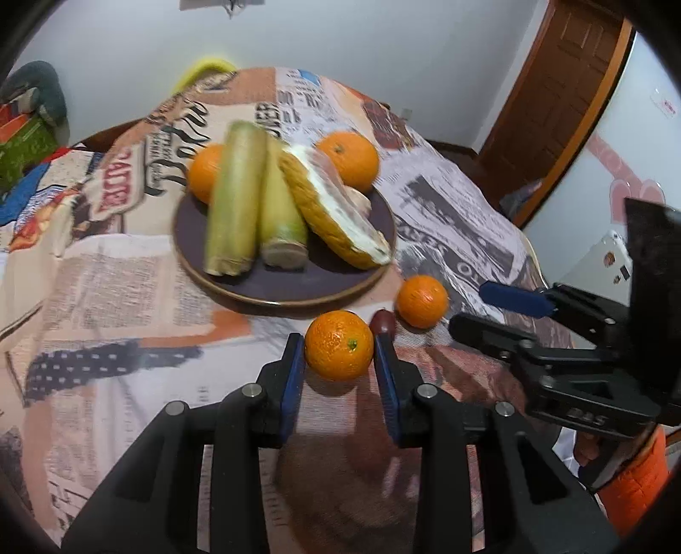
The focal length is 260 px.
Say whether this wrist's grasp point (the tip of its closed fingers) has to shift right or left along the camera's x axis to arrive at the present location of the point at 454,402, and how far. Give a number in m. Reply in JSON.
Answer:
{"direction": "right", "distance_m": 0.036}

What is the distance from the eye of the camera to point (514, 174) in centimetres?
164.1

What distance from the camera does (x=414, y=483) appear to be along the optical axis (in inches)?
4.28

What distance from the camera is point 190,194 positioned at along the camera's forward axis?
0.655 ft

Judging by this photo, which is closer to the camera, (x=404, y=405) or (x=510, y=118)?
(x=404, y=405)

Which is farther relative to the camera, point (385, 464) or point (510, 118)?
point (510, 118)

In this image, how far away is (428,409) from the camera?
0.070 m

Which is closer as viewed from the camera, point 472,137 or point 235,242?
point 235,242

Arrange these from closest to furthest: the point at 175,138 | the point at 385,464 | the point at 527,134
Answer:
the point at 385,464 < the point at 175,138 < the point at 527,134

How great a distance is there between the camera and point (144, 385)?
0.112 meters

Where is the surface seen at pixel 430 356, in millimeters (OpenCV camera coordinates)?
(62, 57, 168)

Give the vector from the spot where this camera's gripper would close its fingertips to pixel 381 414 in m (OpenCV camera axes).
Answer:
(0.024, 0.047, 0.007)

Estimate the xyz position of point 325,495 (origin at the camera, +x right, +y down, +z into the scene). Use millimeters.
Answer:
(-8, 114, 99)

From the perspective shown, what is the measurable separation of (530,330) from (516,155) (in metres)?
2.057

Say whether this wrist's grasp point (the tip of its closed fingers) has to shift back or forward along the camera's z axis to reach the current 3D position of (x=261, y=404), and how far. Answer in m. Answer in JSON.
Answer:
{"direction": "back", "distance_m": 0.058}

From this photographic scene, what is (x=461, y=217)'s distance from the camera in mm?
318

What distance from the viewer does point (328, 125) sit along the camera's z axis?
404 mm

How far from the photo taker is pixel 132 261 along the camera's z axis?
155 millimetres

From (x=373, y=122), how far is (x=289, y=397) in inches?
20.10

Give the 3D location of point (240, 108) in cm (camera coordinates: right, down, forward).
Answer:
(-17.8, -29.2, 36.7)

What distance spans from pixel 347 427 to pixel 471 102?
229.6cm

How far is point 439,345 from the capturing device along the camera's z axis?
17.5 cm

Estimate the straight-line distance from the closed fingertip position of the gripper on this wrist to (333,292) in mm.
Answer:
47

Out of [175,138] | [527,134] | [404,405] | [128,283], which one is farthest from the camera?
[527,134]

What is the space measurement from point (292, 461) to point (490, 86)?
2410 millimetres

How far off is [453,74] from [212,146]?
6.379 feet

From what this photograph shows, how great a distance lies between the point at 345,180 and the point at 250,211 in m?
0.095
